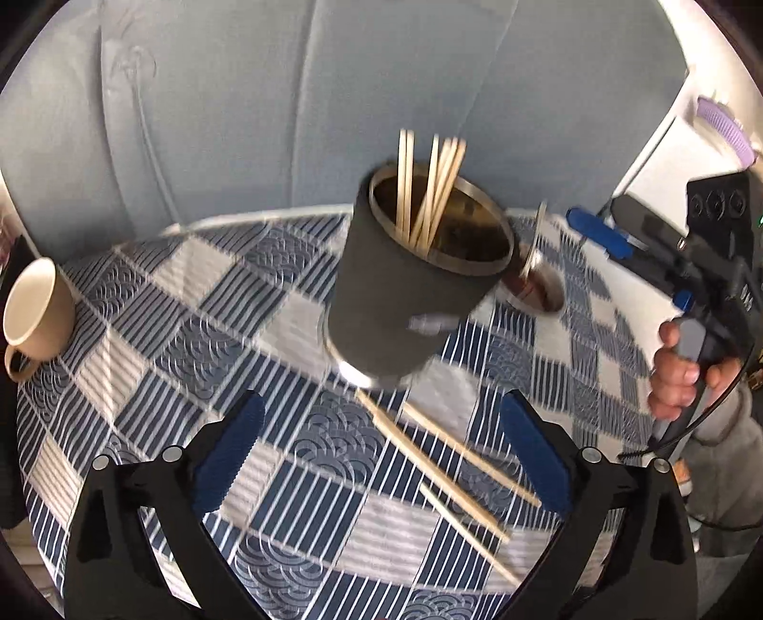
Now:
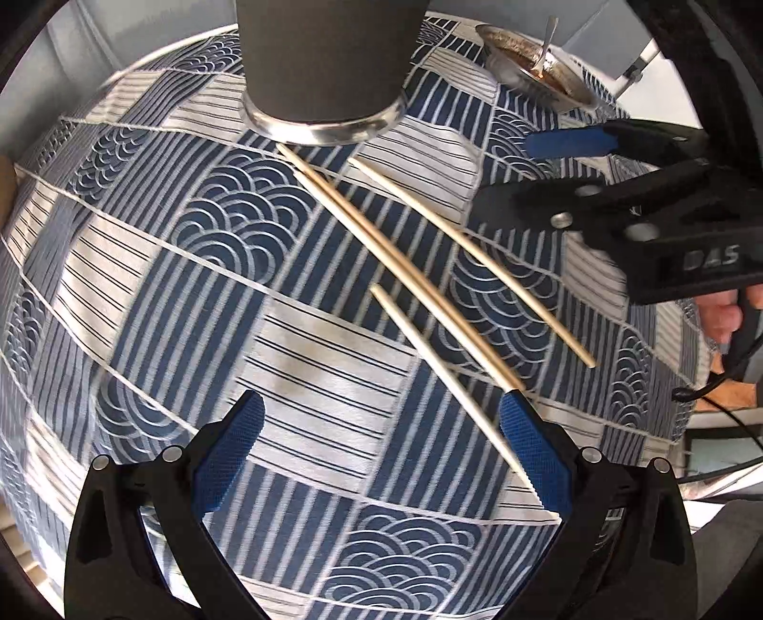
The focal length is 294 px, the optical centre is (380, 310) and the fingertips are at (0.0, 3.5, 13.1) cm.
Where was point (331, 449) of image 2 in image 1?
[399, 564]
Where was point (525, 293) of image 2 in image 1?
[500, 474]
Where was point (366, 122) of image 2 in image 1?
[410, 372]
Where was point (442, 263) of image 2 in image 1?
[454, 468]
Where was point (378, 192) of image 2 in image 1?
[420, 427]
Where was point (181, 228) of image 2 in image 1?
[297, 449]
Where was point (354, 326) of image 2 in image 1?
[410, 507]
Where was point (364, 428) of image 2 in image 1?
[416, 554]
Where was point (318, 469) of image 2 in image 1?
[393, 574]
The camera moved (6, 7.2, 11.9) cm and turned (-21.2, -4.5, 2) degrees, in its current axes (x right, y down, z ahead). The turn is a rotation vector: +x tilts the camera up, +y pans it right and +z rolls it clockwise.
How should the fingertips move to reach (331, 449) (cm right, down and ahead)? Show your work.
Match in image 1: (399, 564)
Lens distortion: too large to triangulate
Estimated depth ≈ 11.7 cm
Right of the camera ≈ -2.1 cm
Down from the camera ≈ 6.1 cm
Offset = (right, down, depth) − fingertips = (-2.1, 6.1, 11.7) − (0.0, 3.5, 13.1) = (-2.1, 2.6, -1.4) cm
Between the fingers? no
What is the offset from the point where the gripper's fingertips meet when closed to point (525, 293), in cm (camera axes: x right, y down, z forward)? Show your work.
Match in image 1: (500, 474)
Lens distortion: too large to triangulate
Estimated depth ≈ 14.8 cm
Right of the camera ≈ 8.0 cm
Down from the camera ≈ -0.9 cm
Offset = (right, down, depth) − fingertips = (8.0, -0.9, 14.8) − (0.0, 3.5, 13.1) = (8.0, -4.4, 1.7) cm
Between the fingers? no
